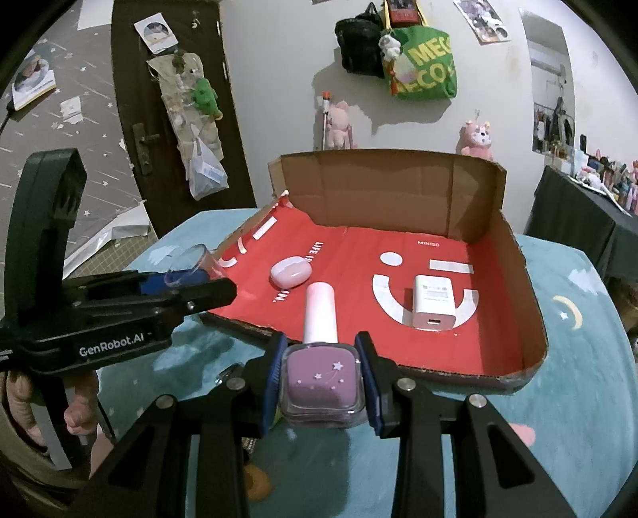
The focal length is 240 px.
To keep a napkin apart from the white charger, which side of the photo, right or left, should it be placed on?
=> left
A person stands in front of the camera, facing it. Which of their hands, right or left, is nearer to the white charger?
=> left
